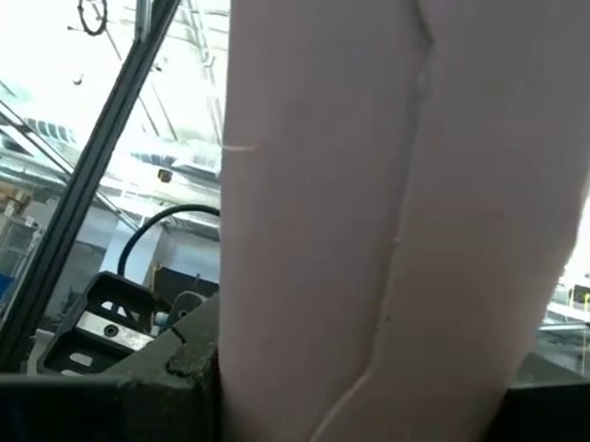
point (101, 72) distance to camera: 2.94 m
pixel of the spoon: not in this picture
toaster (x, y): not in the image
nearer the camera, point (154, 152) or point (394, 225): point (394, 225)
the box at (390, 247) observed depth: 0.05 m
